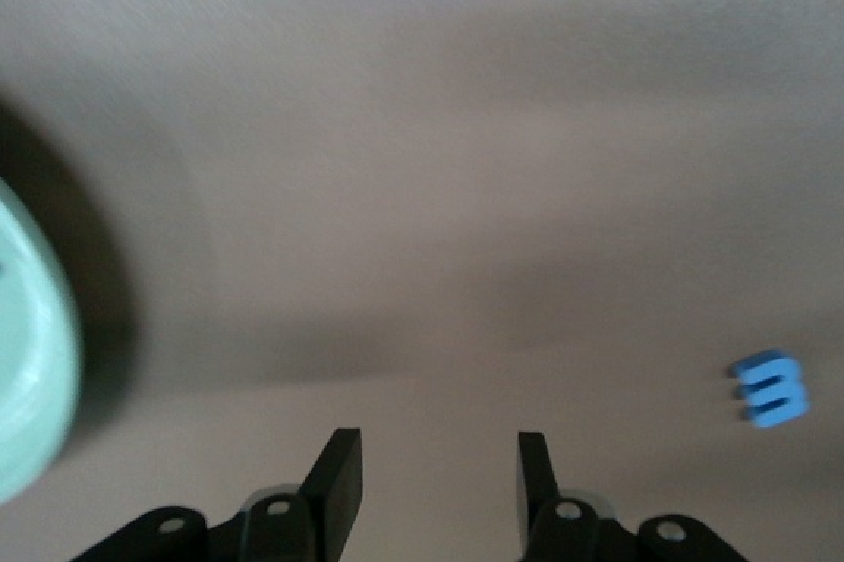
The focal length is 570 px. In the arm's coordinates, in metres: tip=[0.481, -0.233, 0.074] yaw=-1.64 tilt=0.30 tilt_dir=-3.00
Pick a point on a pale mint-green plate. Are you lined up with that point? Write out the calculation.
Pale mint-green plate: pixel (40, 338)
Going straight down, the gripper lands at: (435, 337)
Gap right in the image ~ -0.154 m
Gap up in the image ~ 0.012 m
Image right, in the arm's axes = (cos(yaw), sin(yaw)) = (cos(-1.64), sin(-1.64)) = (-0.069, -0.998)
Image up, in the arm's axes = (-sin(yaw), cos(yaw)) = (0.998, -0.069)
Move = gap right * image right + gap up * image up = -0.154 * (-0.069, -0.998) + 0.012 * (0.998, -0.069) = (0.023, 0.153) m
New position = tip + move = (0.481, -0.233) + (0.023, 0.153) = (0.504, -0.080) m
Length of the move = sqrt(0.023**2 + 0.153**2) = 0.155 m
Lined up (within 0.02 m)? 0.155 >= 0.02, so no
